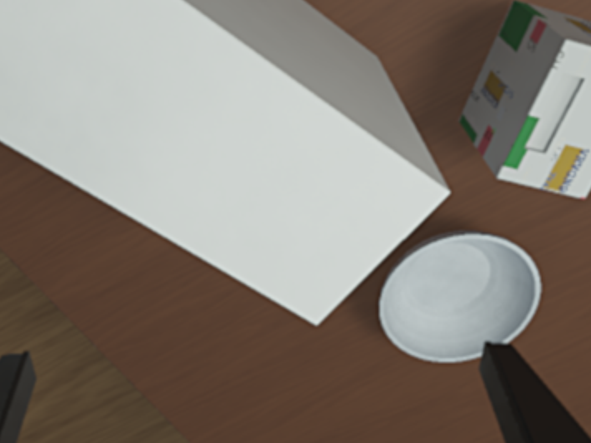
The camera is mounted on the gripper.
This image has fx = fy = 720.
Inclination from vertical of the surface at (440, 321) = 51°
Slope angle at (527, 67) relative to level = 90°
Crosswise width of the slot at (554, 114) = 1.2 centimetres
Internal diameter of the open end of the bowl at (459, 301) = 10.1 centimetres
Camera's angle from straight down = 33°
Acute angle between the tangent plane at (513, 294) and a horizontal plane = 50°
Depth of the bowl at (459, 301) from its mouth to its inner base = 2.7 centimetres
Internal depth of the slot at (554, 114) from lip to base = 0.4 centimetres
